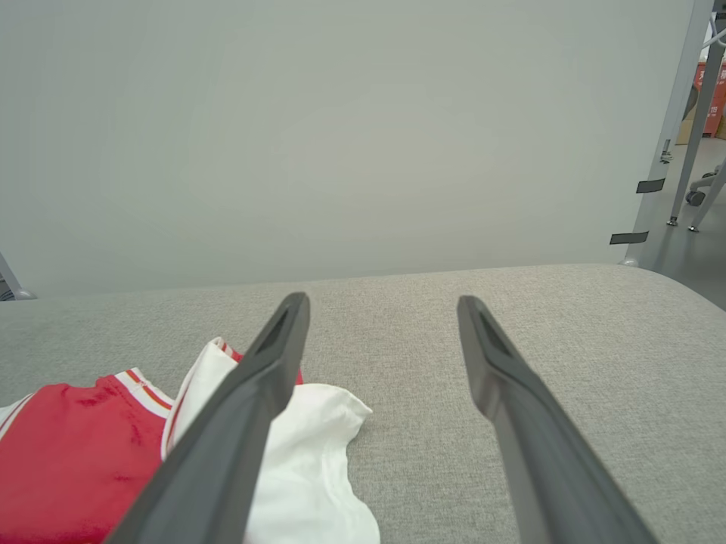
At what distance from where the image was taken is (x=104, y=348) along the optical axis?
0.334 m

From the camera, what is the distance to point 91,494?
19.7 cm

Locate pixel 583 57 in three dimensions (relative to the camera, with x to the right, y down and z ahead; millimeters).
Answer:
(311, -303, 505)

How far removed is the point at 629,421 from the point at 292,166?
1.755ft

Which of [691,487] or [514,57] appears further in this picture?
[514,57]

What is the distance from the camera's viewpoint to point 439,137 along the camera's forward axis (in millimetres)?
567

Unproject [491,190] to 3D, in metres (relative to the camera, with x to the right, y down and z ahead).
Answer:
(0.213, -0.135, 0.606)

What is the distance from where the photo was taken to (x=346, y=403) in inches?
8.75

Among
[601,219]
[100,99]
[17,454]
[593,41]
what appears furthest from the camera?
[601,219]

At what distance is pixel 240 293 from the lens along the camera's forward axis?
42.4cm

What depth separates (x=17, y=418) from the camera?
0.823 ft

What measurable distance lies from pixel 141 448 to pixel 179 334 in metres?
0.134

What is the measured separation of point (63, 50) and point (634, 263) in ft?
3.224

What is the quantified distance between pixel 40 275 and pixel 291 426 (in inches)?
31.32

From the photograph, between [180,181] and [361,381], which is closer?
[361,381]

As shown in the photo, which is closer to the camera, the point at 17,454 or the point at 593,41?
the point at 17,454

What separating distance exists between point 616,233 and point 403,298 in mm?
489

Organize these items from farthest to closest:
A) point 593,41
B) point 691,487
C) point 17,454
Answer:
1. point 593,41
2. point 17,454
3. point 691,487

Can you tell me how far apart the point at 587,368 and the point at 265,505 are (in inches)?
9.45

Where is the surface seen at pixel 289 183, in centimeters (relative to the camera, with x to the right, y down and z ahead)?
(-12.2, -14.6, 60.9)

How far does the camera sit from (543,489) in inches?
2.30

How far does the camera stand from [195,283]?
2.329 feet

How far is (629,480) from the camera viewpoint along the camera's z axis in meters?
0.195
